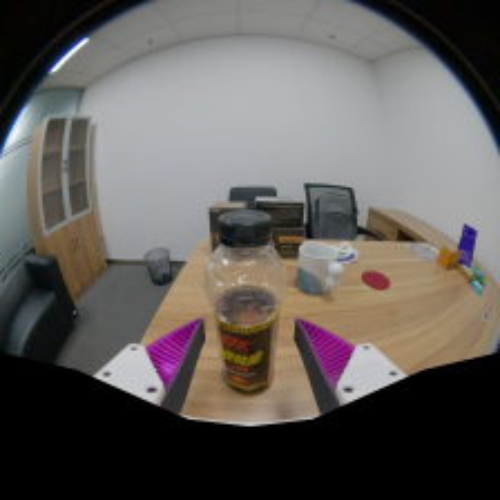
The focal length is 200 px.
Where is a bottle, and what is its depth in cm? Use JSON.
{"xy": [246, 277], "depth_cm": 13.8}
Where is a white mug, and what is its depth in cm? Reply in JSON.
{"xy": [318, 268], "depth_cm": 38.4}
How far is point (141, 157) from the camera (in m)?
1.531
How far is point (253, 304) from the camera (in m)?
0.142
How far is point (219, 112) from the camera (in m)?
1.406
